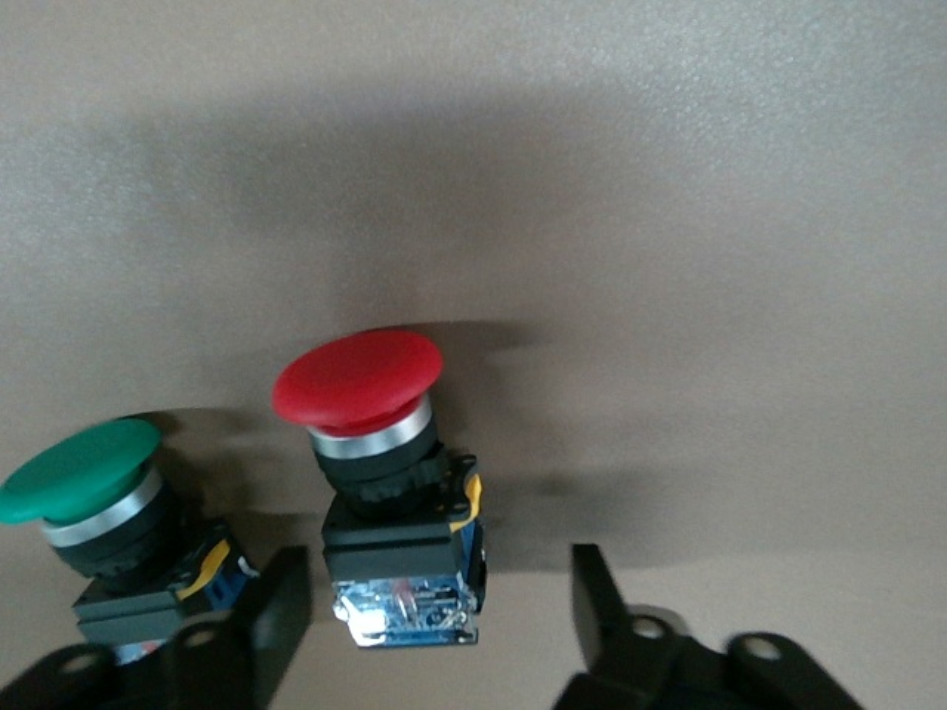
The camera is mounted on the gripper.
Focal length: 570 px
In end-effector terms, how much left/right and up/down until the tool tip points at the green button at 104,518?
Move 8.4 centimeters to the left and 2.1 centimeters up to align with the green button at 104,518.
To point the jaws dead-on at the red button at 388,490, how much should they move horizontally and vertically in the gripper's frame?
Shift it 1.1 centimeters to the left and 3.1 centimeters up.
